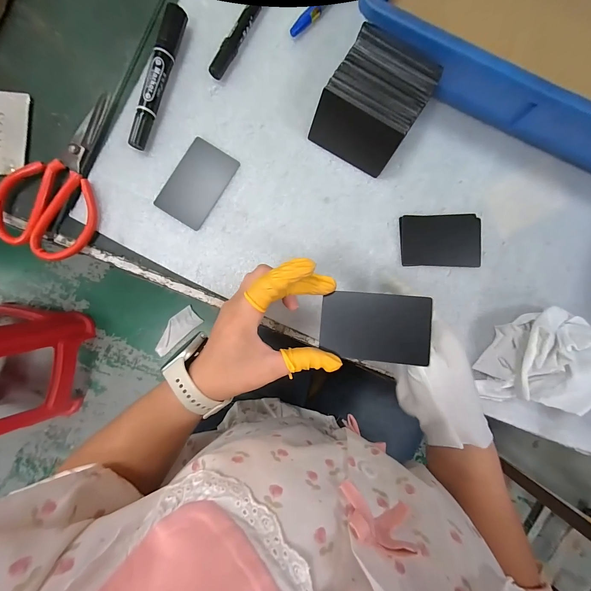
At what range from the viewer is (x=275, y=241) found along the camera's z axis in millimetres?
298

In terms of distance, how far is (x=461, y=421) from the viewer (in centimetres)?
22.2

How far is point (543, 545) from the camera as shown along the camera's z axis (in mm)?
996

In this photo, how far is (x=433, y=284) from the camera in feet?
0.991

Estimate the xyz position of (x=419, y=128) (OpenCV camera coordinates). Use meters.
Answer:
(0.130, -0.176, 0.301)

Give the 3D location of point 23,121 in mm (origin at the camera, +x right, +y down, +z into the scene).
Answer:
(-269, -172, 282)

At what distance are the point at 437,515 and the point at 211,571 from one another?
0.146m

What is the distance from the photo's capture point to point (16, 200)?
0.284 metres

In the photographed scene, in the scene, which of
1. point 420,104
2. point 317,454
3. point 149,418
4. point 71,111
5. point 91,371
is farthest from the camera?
point 91,371

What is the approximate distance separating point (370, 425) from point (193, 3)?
0.581 meters

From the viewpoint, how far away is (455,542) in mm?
177

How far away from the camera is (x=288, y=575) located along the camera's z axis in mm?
132

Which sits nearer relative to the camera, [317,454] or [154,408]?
[317,454]

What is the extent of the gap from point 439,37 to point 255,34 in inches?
7.14

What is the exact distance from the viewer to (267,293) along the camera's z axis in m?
0.200

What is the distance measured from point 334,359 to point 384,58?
0.271 meters

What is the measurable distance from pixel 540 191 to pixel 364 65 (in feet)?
0.753

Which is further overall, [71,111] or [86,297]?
[86,297]

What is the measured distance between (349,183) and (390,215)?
0.183ft

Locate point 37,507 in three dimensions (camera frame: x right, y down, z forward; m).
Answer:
(-0.147, 0.121, 0.163)

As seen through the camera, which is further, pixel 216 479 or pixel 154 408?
pixel 154 408

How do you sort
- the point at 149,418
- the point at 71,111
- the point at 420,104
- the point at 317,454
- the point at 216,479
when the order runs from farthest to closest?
the point at 71,111, the point at 420,104, the point at 149,418, the point at 317,454, the point at 216,479

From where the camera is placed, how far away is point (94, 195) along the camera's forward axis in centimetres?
28.6
